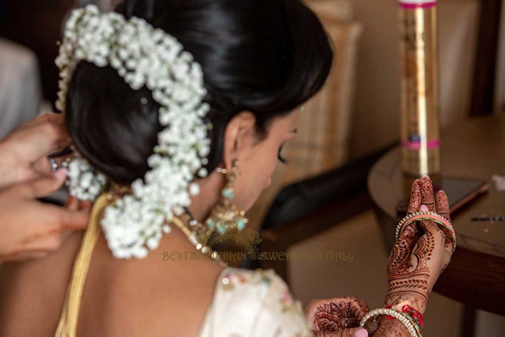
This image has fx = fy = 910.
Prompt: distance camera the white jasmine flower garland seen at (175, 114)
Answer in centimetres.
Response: approx. 86.4 cm

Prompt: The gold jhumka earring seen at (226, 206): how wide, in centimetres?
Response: approx. 3.3 cm

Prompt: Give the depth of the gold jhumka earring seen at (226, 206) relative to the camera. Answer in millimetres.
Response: approx. 1001 mm

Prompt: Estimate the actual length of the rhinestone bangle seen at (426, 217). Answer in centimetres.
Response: approx. 5.9 cm

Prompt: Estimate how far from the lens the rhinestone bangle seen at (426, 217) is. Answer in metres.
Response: approx. 1.017 m

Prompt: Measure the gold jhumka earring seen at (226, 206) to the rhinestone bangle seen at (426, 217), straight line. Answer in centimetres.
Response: approx. 22.5 cm

